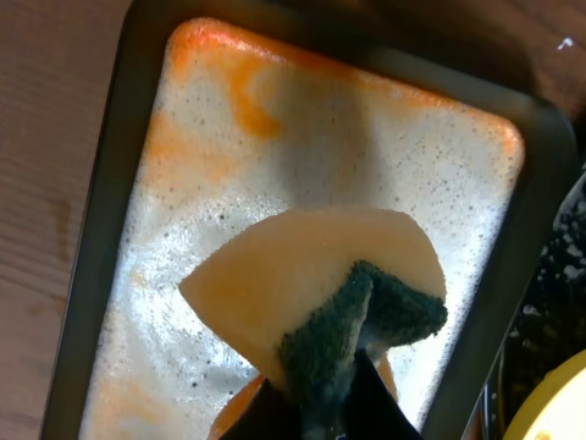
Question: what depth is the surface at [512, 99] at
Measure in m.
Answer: 0.184

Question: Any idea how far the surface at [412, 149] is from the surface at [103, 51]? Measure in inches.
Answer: 5.9

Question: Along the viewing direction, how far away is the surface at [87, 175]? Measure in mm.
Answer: 199

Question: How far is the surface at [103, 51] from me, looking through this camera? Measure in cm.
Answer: 18.8

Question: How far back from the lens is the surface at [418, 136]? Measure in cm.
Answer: 18.3

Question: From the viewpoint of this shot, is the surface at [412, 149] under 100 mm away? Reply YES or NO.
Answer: NO

